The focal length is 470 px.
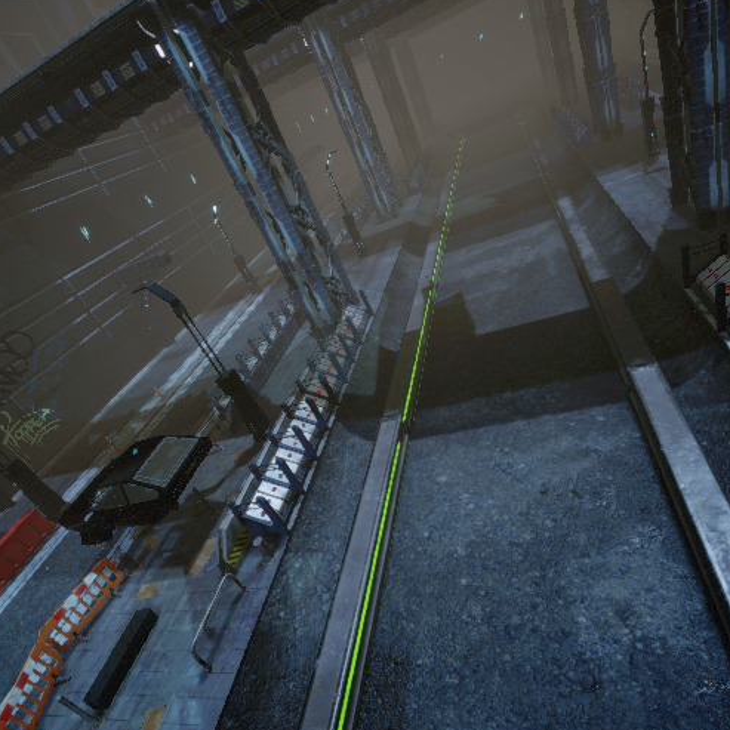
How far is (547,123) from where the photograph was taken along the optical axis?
3934 cm

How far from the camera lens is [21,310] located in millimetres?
21448

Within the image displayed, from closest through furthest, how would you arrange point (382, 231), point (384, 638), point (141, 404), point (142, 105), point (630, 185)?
point (384, 638) → point (142, 105) → point (630, 185) → point (141, 404) → point (382, 231)

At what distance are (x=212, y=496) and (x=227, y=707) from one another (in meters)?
6.12

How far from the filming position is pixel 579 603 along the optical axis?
8201mm

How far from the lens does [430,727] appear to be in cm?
760

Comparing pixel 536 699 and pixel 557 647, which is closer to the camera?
pixel 536 699

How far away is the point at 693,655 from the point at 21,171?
25.0 m

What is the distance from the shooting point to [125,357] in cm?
2603

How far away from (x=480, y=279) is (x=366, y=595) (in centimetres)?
1508

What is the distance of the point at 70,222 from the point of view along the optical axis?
2497 centimetres

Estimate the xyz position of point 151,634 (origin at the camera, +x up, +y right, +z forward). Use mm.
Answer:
(-5832, -4593, 10258)

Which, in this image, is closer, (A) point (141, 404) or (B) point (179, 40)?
(B) point (179, 40)

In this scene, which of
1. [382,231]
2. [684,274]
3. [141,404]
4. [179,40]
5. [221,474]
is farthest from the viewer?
[382,231]

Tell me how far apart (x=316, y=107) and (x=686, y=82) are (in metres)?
56.0

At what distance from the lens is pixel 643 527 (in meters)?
8.84

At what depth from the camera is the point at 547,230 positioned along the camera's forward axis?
22.5 metres

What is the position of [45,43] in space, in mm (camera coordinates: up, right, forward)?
(29248, -29070, 44455)

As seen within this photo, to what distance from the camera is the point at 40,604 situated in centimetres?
1275

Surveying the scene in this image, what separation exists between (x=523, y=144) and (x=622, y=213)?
24.9 meters

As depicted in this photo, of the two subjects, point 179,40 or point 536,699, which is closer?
point 536,699

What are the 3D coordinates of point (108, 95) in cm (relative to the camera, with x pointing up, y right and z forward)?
(900, -854, 1622)

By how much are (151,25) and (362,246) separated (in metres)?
14.3
